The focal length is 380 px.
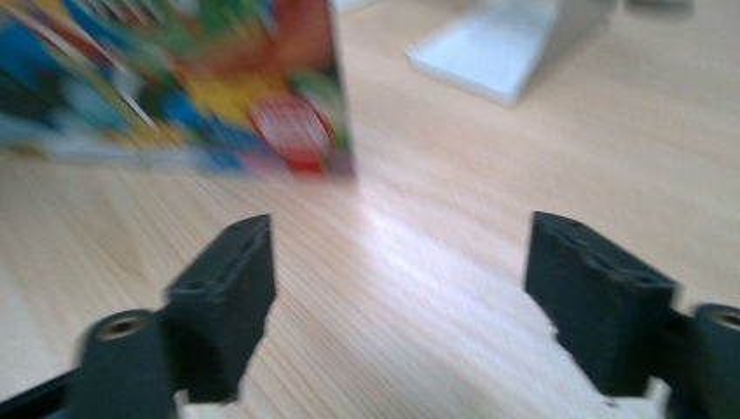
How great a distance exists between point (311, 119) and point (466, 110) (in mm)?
100

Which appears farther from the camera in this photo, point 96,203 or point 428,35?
point 428,35

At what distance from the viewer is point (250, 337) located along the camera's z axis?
75 mm

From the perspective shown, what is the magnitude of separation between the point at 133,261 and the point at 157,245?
0.038 ft

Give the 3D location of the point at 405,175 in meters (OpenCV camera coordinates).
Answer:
(0.019, -0.017, 0.193)

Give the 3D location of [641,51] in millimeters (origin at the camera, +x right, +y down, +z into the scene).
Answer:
(186, -108, 257)

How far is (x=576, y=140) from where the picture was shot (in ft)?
0.662

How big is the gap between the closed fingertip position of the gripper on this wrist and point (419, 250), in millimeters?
53

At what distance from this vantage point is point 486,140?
0.207 metres

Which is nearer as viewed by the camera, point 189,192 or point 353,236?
point 353,236

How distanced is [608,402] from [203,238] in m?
0.168

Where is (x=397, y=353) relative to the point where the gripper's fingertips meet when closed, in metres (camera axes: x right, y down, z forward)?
(0.001, 0.045, 0.023)

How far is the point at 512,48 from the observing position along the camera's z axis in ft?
0.858

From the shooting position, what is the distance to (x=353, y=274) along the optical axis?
0.157 m

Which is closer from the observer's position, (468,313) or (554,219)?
(554,219)

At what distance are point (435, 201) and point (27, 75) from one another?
202 millimetres

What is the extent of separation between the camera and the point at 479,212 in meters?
0.175

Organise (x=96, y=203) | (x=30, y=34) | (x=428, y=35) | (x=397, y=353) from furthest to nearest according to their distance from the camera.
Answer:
(x=428, y=35), (x=96, y=203), (x=30, y=34), (x=397, y=353)

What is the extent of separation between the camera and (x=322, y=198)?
187 millimetres

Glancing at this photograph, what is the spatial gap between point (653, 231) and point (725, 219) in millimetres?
33

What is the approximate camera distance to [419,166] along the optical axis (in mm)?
196

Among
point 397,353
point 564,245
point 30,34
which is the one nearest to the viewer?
point 564,245

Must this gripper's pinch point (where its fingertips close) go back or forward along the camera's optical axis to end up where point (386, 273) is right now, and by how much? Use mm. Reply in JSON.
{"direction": "forward", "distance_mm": 45}

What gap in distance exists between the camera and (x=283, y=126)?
17.7 centimetres

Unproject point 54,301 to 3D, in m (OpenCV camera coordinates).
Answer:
(-0.132, 0.039, 0.158)

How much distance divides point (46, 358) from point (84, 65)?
12.4cm

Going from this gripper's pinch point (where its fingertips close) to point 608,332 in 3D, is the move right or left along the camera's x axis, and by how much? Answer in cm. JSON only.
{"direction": "right", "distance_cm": 3.3}
